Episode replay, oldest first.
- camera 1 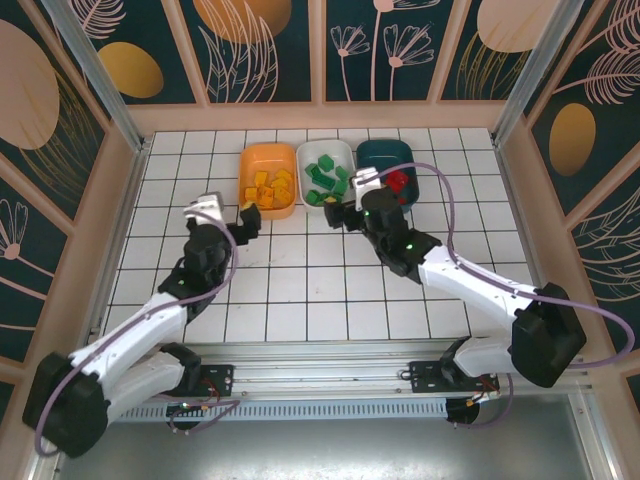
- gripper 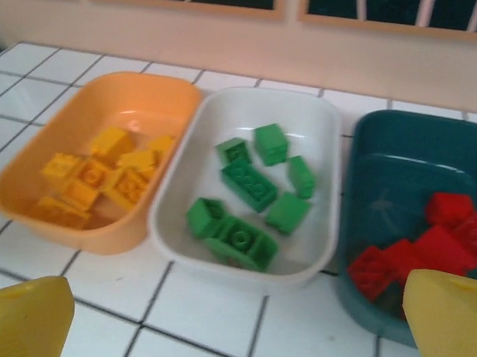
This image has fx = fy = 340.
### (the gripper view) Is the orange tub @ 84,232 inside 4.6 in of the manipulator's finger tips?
No.

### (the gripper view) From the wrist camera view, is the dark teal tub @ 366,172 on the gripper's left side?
No.

